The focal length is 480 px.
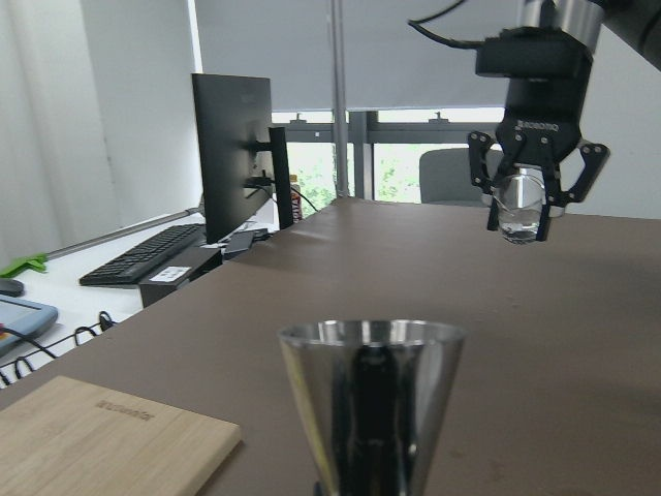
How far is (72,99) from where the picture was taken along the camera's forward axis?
2.14 meters

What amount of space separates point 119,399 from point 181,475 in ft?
0.47

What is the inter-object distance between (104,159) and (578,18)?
2.17 metres

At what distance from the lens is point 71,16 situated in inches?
79.59

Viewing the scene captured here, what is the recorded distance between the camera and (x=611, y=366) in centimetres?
55.8

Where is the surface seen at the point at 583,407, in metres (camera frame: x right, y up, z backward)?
(0.257, -0.160, -0.488)

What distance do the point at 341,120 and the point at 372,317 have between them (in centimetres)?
80.4

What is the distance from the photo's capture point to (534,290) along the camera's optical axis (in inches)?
30.20

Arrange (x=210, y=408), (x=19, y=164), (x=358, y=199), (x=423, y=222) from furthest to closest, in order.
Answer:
(x=19, y=164)
(x=358, y=199)
(x=423, y=222)
(x=210, y=408)

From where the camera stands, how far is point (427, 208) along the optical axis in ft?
4.24

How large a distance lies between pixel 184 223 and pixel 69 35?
1148mm

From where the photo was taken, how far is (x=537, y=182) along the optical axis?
505 mm

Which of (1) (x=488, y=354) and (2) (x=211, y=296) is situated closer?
(1) (x=488, y=354)

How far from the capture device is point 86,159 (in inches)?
87.19

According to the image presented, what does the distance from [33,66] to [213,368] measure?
2.16m

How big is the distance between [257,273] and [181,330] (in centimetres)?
22.2

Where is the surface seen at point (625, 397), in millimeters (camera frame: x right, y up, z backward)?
(308, -153, -501)

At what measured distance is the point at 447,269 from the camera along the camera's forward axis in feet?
2.84

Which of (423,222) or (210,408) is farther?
(423,222)

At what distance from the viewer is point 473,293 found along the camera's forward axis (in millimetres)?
761

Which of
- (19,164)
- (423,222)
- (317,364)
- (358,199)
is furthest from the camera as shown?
(19,164)

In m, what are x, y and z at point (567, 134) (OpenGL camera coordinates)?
(0.239, 0.118, -0.486)
